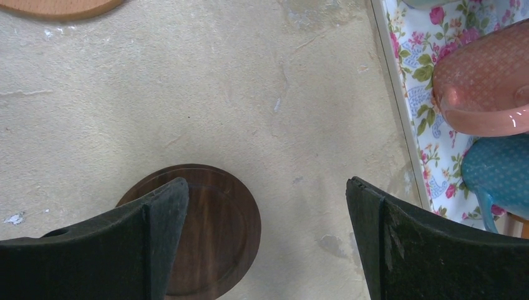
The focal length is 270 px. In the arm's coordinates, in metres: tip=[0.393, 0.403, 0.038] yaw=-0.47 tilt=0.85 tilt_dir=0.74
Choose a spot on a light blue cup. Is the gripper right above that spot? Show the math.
Light blue cup: at (495, 167)
Where the gripper would land: (250, 173)
Gap right in the picture ≈ 0.203 m
Gap up in the picture ≈ -0.004 m
Picture right, in the arm's axes = (cos(yaw), sin(yaw)) = (cos(-0.47), sin(-0.47)) = (0.892, -0.453)
Picture up, in the arm's axes = (-sin(yaw), cos(yaw)) = (0.453, 0.892)
Move = gap right × picture right + gap up × picture up = 0.203 × (0.892, -0.453) + (-0.004) × (0.453, 0.892) = (0.179, -0.096) m
Target = tip + move = (0.393, 0.403) + (0.179, -0.096) = (0.572, 0.307) m
Length of the move = √(0.179² + (-0.096)²) = 0.203 m
Lined up (within 0.02 m)? 0.203 ≥ 0.02, so no
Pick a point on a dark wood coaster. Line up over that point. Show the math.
Dark wood coaster: at (221, 231)
Where the gripper would land: (250, 173)
Gap right in the picture ≈ -0.020 m
Gap up in the picture ≈ -0.036 m
Picture right, in the arm's axes = (cos(yaw), sin(yaw)) = (cos(-0.47), sin(-0.47)) = (0.892, -0.453)
Picture up, in the arm's axes = (-sin(yaw), cos(yaw)) = (0.453, 0.892)
Move = gap right × picture right + gap up × picture up = -0.020 × (0.892, -0.453) + (-0.036) × (0.453, 0.892) = (-0.034, -0.023) m
Target = tip + move = (0.393, 0.403) + (-0.034, -0.023) = (0.359, 0.380) m
Length of the move = √((-0.034)² + (-0.023)²) = 0.041 m
Already lined up (within 0.02 m)? 0.041 ≥ 0.02, so no
